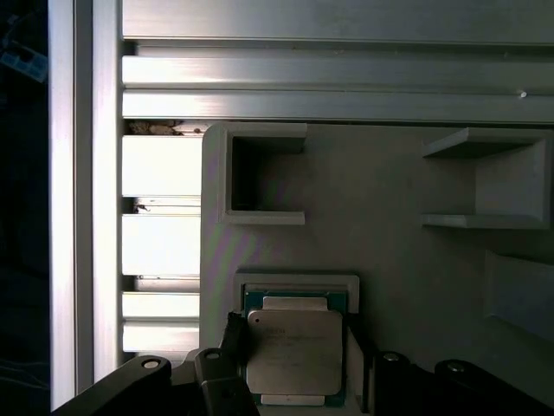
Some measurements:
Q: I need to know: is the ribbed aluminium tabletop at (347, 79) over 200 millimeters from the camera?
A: Nope.
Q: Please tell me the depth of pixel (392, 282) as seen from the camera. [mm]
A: 168
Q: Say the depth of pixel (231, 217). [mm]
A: 127
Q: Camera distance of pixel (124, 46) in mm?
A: 174
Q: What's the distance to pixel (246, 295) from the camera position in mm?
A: 156
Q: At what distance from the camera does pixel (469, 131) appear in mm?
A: 130
